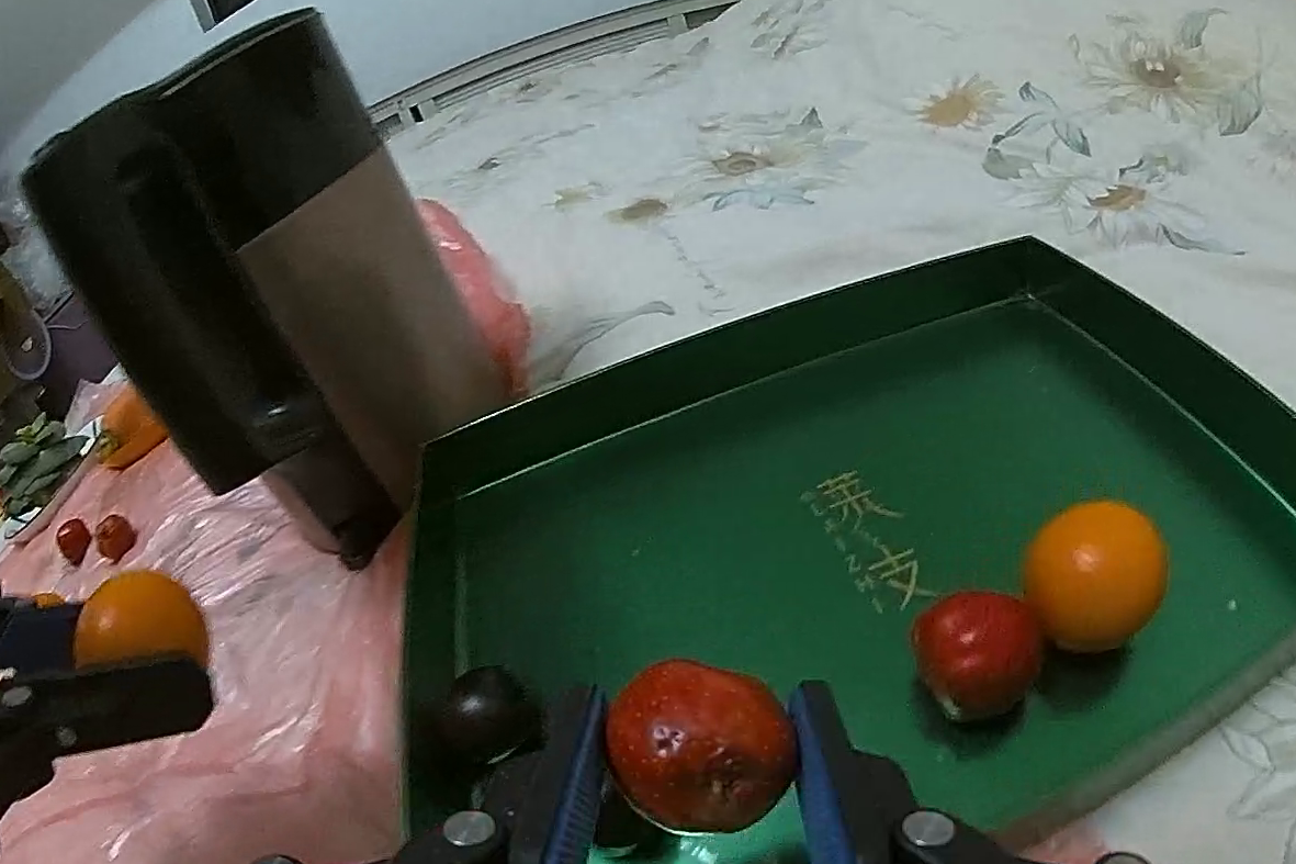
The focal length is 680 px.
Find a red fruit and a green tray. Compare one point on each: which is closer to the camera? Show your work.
Red fruit: at (700, 741), depth ≈ 10.1 cm
Green tray: at (755, 494), depth ≈ 24.3 cm
Compare the depths: 10.1 < 24.3
Closer to the camera: red fruit
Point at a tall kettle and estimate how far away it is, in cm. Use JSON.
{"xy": [230, 216], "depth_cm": 18.3}
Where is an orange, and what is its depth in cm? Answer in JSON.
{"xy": [1096, 563], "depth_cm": 14.5}
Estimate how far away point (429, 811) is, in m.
0.155
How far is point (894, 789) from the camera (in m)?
0.089
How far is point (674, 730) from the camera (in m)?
0.103
